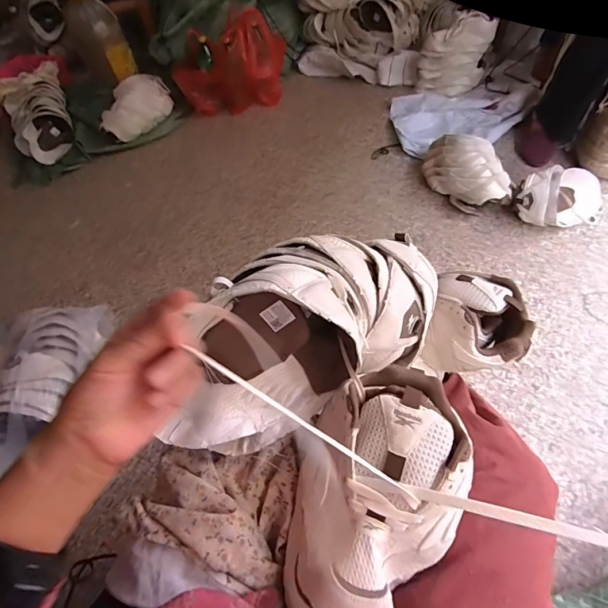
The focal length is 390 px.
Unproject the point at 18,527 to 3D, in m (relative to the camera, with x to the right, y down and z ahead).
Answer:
(-0.187, 0.146, 0.255)

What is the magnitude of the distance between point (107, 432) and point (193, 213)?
1.036 meters

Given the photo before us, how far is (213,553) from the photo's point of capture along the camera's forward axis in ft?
1.119

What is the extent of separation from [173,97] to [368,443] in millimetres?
1599

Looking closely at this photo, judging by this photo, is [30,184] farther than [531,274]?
Yes

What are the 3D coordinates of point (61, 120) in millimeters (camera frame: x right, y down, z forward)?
(-867, -653, 1387)

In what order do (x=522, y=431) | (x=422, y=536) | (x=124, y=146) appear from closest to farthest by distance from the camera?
(x=422, y=536), (x=522, y=431), (x=124, y=146)

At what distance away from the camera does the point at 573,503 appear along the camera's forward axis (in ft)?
2.267

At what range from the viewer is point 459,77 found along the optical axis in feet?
4.460

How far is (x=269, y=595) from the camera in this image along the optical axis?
34.9 centimetres

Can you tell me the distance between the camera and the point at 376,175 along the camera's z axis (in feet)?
4.052

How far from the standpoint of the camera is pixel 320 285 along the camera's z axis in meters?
0.349

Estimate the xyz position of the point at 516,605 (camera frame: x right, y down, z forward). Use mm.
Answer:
(169, 241, 313)

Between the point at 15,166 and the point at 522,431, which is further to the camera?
the point at 15,166

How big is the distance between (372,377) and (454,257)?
74.1 cm

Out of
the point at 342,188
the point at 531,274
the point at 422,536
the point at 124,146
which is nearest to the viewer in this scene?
the point at 422,536

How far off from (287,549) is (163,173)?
125.3 cm

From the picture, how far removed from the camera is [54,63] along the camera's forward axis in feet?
5.213

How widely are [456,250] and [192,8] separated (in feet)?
4.232

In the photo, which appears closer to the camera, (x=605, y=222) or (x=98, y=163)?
(x=605, y=222)

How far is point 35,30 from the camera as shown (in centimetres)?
164.1

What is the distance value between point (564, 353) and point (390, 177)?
0.692 metres

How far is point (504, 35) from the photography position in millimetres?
1527
